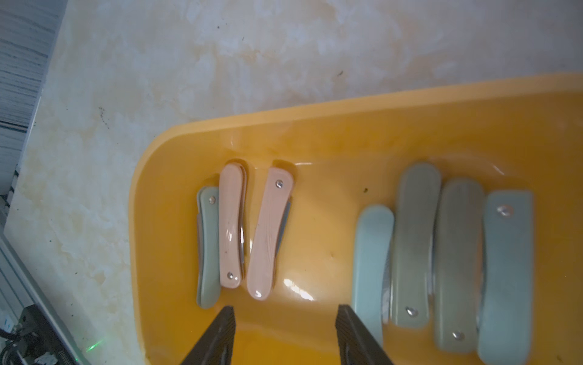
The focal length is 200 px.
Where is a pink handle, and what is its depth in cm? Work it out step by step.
Location: (280, 179)
Edges: (255, 298), (282, 169)
Apparent size = √((282 - 255)² + (298 - 169)²) = 132 px
Actual size ≈ 9.8 cm
Distance = focal length · actual size / apparent size = 200 · 9.8 / 132 = 14.8 cm
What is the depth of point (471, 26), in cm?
12.2
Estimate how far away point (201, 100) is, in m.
0.188
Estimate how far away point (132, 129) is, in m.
0.220
